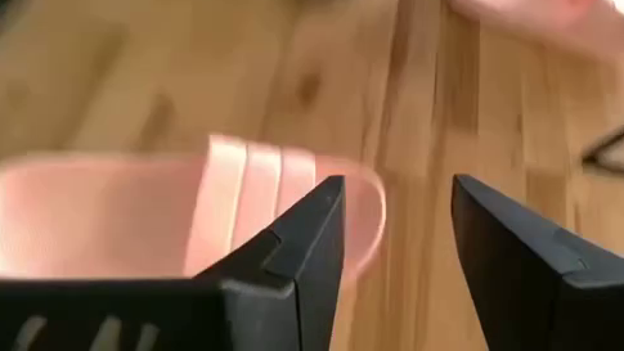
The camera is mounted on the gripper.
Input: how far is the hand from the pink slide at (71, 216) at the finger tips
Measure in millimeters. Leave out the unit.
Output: 260
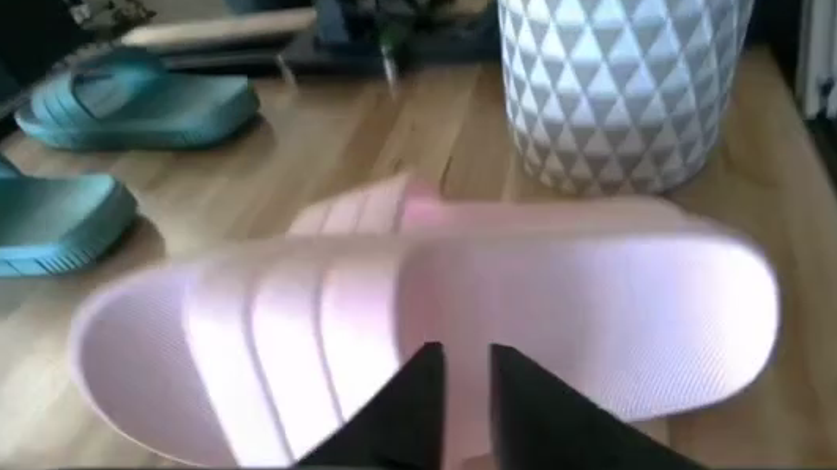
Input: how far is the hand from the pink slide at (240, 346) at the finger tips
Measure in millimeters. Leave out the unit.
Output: 82
